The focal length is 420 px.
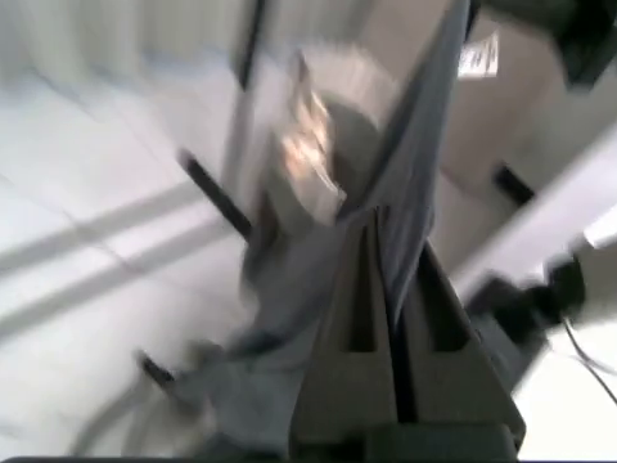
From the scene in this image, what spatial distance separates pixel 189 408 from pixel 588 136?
1.59m

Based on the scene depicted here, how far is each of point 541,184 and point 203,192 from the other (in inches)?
52.52

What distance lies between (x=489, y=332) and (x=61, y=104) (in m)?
1.35

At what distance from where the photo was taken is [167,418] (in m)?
0.90

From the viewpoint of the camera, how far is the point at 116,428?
34.03 inches

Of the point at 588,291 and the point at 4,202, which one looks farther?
the point at 4,202

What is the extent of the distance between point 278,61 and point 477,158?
0.92 m

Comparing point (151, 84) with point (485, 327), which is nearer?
point (485, 327)

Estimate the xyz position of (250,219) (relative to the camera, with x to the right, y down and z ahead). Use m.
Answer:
(-0.169, -0.035, 1.255)

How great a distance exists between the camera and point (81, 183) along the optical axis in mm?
1183

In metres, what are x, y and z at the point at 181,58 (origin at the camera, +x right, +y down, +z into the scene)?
(-0.447, -0.616, 1.529)

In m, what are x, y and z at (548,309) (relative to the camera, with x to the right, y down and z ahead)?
(0.328, 0.107, 0.544)

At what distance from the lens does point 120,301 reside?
101.7 centimetres

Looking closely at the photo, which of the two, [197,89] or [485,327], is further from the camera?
[197,89]

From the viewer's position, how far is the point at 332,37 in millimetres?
1951

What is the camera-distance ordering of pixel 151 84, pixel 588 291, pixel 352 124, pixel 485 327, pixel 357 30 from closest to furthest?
1. pixel 588 291
2. pixel 485 327
3. pixel 352 124
4. pixel 151 84
5. pixel 357 30

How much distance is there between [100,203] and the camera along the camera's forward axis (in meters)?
1.16

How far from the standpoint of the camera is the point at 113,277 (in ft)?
3.44

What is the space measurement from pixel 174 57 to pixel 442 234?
45.01 inches

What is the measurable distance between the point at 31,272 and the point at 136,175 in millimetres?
380

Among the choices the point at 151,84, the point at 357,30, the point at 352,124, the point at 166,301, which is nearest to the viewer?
the point at 166,301

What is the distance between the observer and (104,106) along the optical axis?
1368 mm

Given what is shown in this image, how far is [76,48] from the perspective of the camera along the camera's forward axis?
1235 mm
